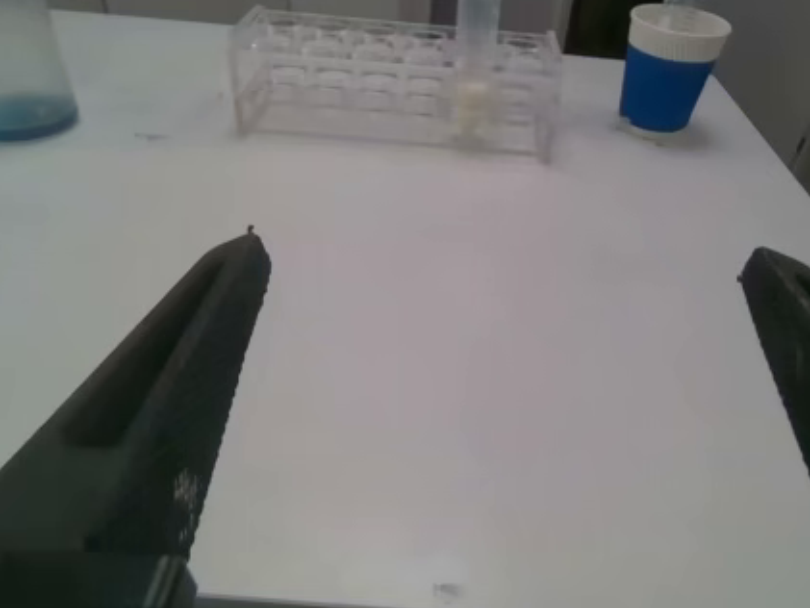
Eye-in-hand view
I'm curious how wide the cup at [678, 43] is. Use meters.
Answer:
Approximately 0.061 meters.
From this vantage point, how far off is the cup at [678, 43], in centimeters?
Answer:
Approximately 46.2 centimeters.
